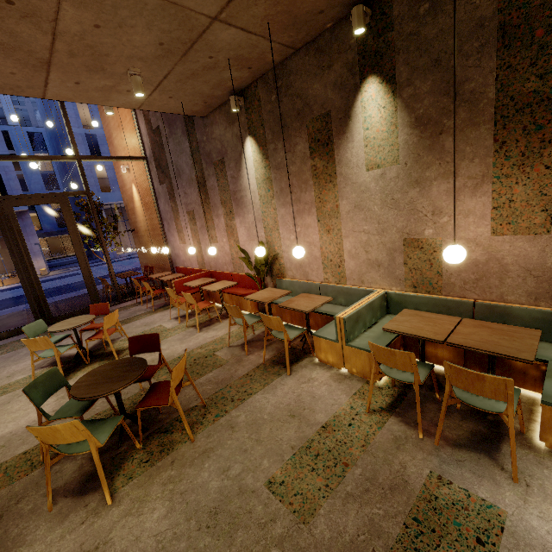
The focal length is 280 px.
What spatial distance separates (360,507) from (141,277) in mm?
10794

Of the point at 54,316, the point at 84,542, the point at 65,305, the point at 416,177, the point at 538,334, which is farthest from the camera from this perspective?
the point at 65,305

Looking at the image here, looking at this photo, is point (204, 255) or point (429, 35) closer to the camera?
point (429, 35)

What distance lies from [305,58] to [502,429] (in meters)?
5.34

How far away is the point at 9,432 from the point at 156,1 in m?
5.47

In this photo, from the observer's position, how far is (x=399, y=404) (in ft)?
9.97

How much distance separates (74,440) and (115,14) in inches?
171

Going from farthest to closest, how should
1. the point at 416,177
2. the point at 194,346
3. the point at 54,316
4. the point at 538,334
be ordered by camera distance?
the point at 54,316, the point at 194,346, the point at 416,177, the point at 538,334

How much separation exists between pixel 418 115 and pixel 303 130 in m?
1.87

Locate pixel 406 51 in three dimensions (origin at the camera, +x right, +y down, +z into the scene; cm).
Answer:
(157, -269, 331)

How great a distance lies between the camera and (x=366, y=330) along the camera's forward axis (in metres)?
3.88

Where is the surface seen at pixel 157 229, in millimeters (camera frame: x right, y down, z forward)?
(-4525, -1761, 10531)

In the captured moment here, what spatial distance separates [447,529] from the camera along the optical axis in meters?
1.89

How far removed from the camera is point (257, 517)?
2.14 m

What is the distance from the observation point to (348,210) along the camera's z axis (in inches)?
175

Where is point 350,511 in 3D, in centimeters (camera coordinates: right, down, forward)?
(56, 178, 209)

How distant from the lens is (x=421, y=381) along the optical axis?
267cm

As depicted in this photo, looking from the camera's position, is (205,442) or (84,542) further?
(205,442)

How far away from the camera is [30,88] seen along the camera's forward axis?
4223 mm

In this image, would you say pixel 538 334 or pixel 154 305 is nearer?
pixel 538 334

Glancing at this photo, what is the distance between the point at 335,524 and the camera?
2012 mm

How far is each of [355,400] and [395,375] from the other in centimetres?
64

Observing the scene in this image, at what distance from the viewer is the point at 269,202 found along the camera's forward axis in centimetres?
570
